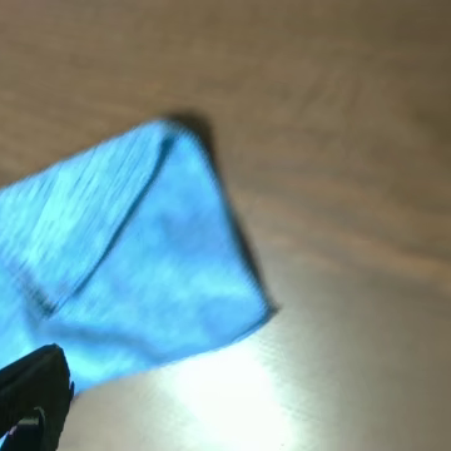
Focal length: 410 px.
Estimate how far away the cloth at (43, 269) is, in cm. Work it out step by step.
True span ~ 15.0 cm
Edge pixels: (10, 187), (91, 386)
Apparent span = sqrt((91 - 10)**2 + (386 - 187)**2) = 215 px
Distance from the camera = focal length * true span / apparent span = 410 * 15.0 / 215 = 28.6 cm
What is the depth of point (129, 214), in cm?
26.2
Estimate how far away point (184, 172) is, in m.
0.251
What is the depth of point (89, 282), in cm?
27.2
